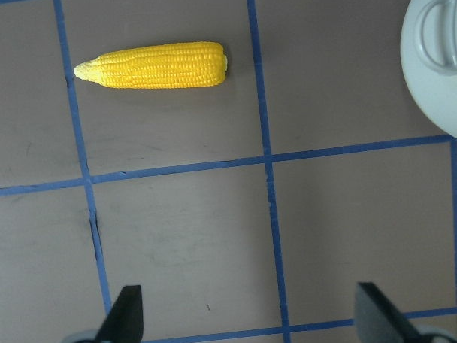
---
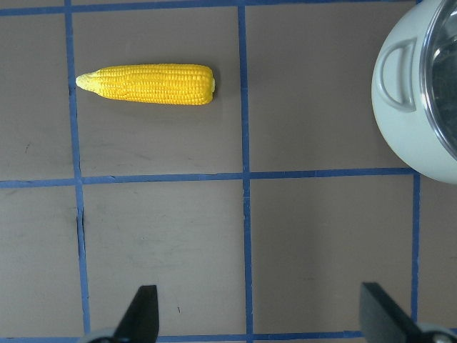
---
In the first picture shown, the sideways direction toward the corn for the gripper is left.
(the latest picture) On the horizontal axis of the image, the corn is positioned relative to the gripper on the left.
